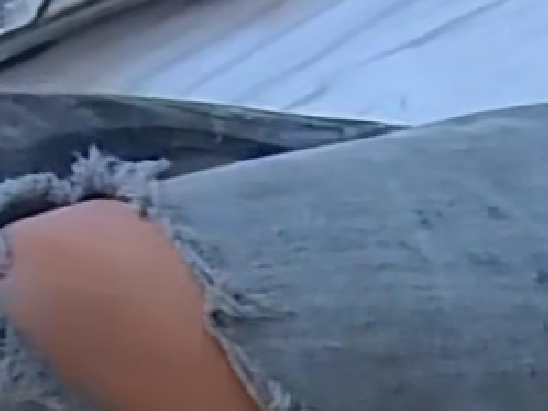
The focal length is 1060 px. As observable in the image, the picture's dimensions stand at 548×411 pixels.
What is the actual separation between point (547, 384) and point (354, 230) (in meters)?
0.059

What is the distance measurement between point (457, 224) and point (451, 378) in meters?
0.040

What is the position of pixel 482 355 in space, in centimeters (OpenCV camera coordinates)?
(4.9, 3.5, 24.7)

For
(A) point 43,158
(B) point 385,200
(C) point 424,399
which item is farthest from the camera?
(A) point 43,158

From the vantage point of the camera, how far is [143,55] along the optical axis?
539mm

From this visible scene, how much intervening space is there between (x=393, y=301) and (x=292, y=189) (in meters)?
0.038

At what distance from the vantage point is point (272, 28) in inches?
21.39

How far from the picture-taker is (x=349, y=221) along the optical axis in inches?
9.88

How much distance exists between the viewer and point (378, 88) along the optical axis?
539mm

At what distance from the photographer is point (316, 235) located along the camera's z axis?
24.6cm

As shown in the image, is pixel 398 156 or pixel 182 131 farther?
pixel 182 131

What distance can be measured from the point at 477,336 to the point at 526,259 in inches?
1.08

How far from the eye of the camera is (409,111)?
1.760 feet

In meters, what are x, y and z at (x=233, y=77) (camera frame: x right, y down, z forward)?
(-0.020, -0.064, 0.535)

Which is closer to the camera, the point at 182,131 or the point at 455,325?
the point at 455,325

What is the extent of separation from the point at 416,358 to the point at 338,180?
1.97 inches

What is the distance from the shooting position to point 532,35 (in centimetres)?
54.5

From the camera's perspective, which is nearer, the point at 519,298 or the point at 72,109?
the point at 519,298

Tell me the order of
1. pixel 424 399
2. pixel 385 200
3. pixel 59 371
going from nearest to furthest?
pixel 59 371, pixel 424 399, pixel 385 200

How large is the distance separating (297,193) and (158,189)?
1.34 inches

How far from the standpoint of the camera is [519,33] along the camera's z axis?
546 mm

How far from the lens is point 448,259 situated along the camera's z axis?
25.4cm

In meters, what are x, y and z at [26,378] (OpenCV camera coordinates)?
(-0.046, 0.032, 0.202)
